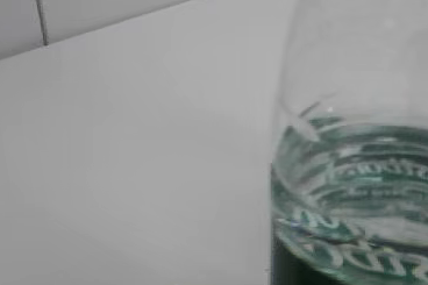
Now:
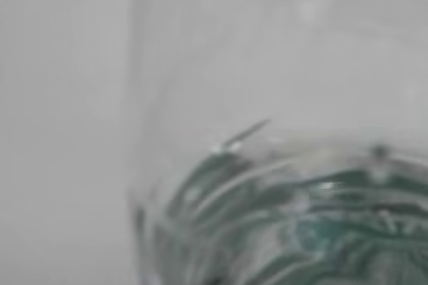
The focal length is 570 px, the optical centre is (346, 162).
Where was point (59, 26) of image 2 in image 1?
[187, 66]
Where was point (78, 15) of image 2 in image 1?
[204, 56]
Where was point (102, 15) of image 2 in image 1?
[226, 57]
